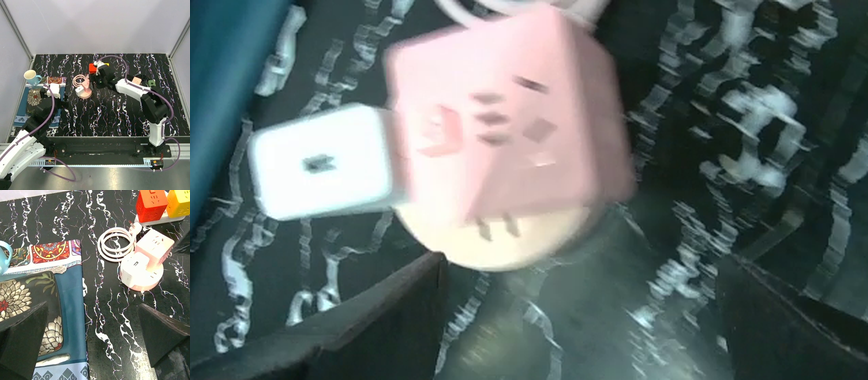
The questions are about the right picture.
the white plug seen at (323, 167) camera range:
179mm
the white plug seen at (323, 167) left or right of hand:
left
